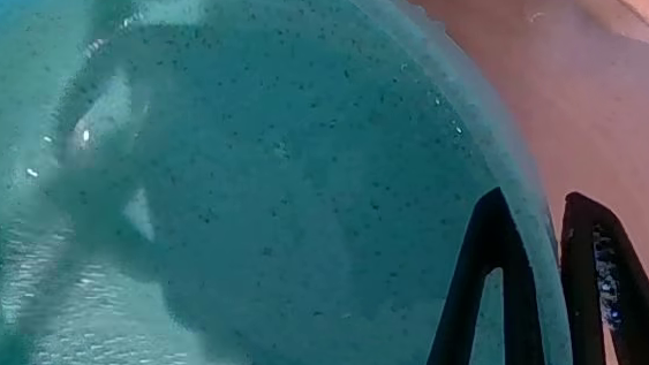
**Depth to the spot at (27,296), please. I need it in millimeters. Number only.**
193

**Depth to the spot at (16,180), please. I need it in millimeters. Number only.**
190

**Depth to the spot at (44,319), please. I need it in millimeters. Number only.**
192

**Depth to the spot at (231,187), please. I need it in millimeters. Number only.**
185

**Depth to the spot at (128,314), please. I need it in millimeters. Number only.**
193

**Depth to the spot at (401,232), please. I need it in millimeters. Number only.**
163

